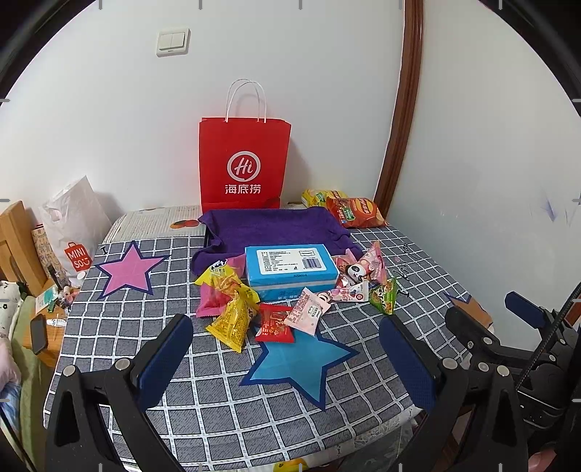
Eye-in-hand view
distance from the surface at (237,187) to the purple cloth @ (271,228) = 14.4 centimeters
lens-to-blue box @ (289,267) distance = 37.3 centimeters
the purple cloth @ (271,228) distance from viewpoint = 57.4 centimeters
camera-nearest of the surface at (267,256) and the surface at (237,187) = the surface at (267,256)
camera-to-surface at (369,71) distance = 54.0 centimeters
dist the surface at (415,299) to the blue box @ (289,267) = 28.2 centimeters
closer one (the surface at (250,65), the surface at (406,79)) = the surface at (250,65)
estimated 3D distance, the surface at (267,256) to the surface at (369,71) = 72.5 centimeters
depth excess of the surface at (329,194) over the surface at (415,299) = 29.5 centimeters
